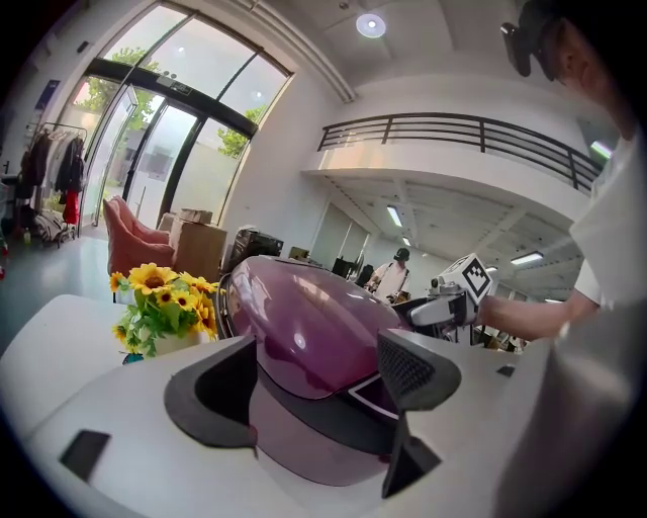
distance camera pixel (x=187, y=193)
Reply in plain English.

I'd estimate 1.96 m.

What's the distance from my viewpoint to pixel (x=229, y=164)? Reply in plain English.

Close to 2.28 m.

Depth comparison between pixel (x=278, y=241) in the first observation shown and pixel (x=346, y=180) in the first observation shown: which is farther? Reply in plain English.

Pixel (x=346, y=180) in the first observation shown is the farther one.

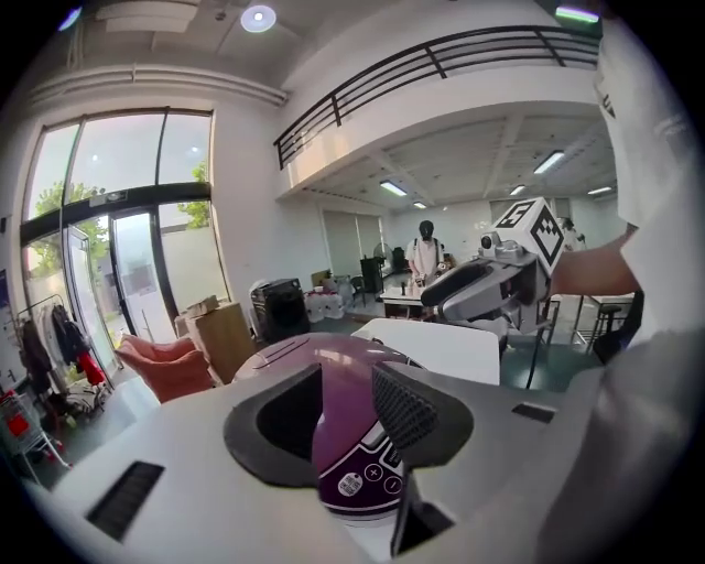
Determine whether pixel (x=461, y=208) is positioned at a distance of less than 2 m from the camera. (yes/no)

no

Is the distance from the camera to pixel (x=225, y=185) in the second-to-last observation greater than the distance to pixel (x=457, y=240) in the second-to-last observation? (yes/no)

no

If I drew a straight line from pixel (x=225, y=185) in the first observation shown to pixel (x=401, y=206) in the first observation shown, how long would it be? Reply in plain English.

That's roughly 3.82 m.

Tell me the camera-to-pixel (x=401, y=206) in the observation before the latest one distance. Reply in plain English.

I'd estimate 3.33 m.

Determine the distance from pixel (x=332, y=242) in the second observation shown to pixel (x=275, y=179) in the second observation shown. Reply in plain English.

Around 2.01 m, point to point.

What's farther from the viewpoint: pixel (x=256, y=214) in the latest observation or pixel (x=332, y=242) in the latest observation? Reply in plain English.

Pixel (x=332, y=242) in the latest observation is the farther one.

